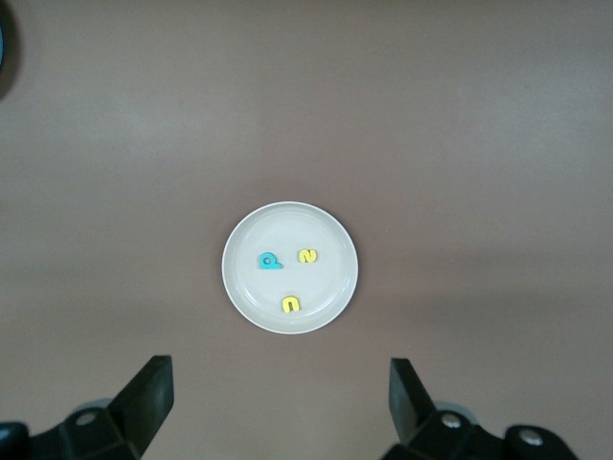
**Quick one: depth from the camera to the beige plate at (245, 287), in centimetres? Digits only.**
56.2

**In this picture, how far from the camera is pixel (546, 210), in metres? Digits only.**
0.540

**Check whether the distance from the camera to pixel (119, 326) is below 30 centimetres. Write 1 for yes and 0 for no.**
0

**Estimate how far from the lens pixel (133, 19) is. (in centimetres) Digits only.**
51.8

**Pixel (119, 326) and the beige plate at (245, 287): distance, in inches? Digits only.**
8.6

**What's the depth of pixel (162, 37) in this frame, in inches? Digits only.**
20.5

